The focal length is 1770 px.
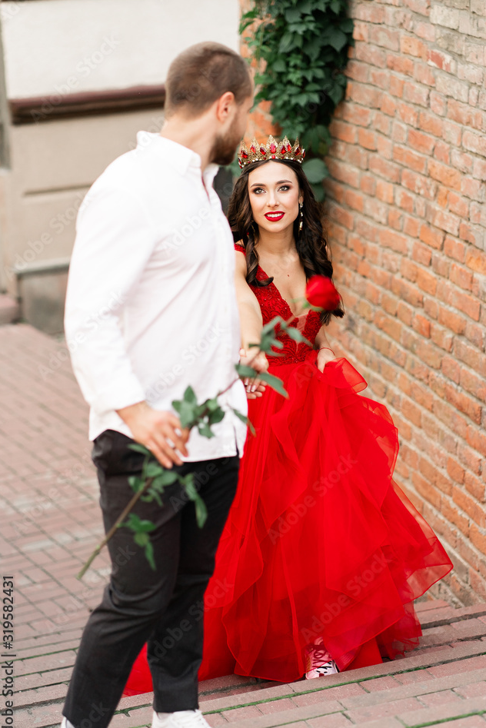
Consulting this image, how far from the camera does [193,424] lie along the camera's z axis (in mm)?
3755

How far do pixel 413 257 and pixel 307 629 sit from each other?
2288 millimetres

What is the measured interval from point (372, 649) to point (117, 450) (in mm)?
2392

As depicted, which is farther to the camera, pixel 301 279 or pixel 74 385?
pixel 74 385

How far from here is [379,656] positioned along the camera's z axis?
6.05m

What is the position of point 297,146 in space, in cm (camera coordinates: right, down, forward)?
(21, -83, 678)

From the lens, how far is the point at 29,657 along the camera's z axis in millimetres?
6704

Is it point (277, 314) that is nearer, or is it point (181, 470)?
point (181, 470)

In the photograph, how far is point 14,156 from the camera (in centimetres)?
1465

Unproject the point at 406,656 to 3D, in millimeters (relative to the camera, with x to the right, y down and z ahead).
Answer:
(571, 1021, 6179)

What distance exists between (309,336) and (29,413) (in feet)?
18.7

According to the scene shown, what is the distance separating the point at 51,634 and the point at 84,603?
2.08 feet

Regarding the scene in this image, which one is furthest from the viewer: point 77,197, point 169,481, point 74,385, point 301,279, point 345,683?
point 77,197

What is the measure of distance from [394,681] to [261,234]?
1.92 m

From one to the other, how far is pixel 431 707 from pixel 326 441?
1511mm

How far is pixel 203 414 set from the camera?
3.78 m

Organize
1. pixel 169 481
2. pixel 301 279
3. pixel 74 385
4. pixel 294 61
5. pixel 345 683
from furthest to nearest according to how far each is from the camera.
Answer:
pixel 74 385, pixel 294 61, pixel 301 279, pixel 345 683, pixel 169 481

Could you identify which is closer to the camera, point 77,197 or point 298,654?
point 298,654

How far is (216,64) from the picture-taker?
390 centimetres

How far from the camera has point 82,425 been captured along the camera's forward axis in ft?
38.5

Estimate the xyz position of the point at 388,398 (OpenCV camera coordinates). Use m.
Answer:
(0.69, 0.16, 8.40)

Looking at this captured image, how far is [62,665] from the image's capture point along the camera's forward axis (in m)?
6.47

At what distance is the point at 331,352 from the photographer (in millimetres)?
6519
